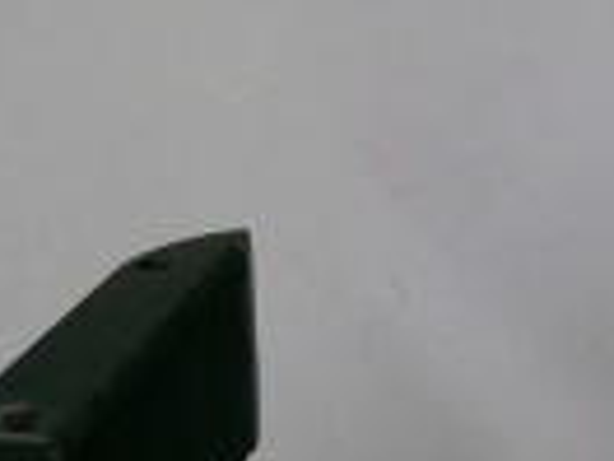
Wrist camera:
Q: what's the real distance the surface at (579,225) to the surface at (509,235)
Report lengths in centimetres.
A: 1.2 cm
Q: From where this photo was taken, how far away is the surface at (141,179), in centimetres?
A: 20.0 cm
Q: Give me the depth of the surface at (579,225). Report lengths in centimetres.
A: 17.0 cm
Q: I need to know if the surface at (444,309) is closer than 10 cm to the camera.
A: No
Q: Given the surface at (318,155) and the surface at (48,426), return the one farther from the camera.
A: The surface at (318,155)
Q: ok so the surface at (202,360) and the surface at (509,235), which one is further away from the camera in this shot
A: The surface at (509,235)
